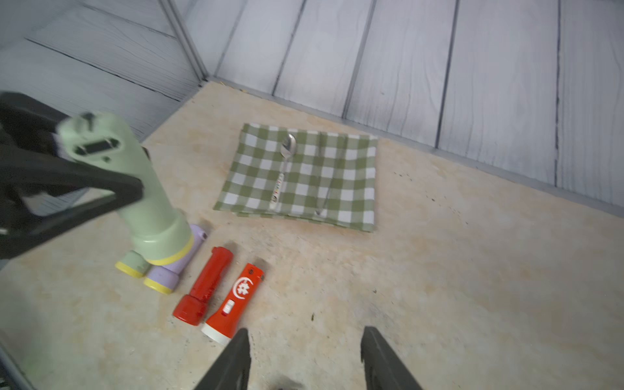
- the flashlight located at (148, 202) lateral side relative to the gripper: left
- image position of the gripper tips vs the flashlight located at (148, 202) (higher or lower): lower
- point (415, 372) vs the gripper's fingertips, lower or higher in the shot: lower
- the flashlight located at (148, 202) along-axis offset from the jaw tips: 85 mm
